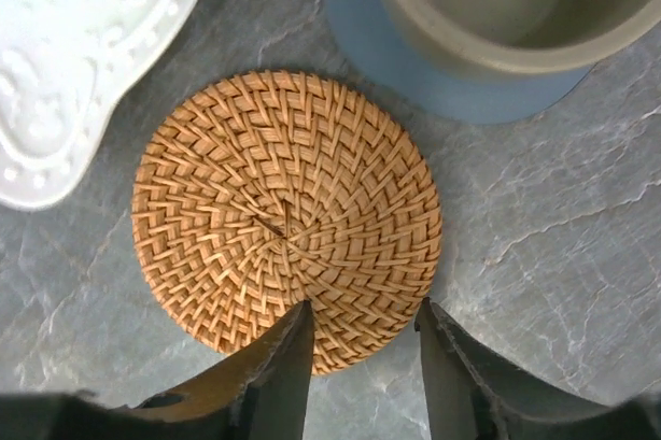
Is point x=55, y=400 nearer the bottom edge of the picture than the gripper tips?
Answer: yes
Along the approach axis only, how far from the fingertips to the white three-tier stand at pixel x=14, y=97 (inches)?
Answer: 1.5
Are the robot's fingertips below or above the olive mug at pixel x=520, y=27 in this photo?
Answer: below
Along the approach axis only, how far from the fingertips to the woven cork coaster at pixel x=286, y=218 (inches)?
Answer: 0.8
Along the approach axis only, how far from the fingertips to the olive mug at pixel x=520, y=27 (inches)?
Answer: 2.3
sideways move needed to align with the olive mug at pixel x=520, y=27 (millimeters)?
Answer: right 46
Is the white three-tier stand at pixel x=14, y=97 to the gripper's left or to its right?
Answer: left
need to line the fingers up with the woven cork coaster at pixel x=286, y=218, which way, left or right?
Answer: left
